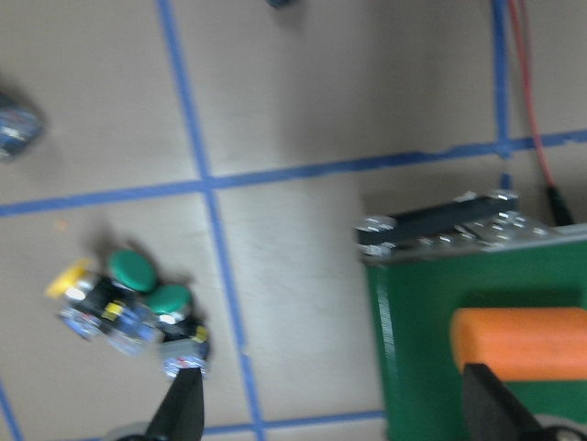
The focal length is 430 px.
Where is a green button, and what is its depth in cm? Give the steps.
Location: (129, 266)
Opposite edges: (109, 258), (155, 281)
Size in the image = sqrt((155 - 109)^2 + (281 - 258)^2) = 51 px
Actual size ≈ 4.2 cm
Distance from the camera = focal length * actual size / size in the image = 430 * 4.2 / 51 = 35.4 cm
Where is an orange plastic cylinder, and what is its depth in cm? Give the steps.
Location: (526, 344)
Opposite edges: (518, 308), (518, 379)
Size in the image = 379 - 308 = 71 px
Actual size ≈ 4.7 cm
Distance from the camera = focal length * actual size / size in the image = 430 * 4.7 / 71 = 28.5 cm
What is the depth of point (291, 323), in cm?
37.2
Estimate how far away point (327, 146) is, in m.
0.34
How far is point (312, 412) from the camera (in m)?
0.39
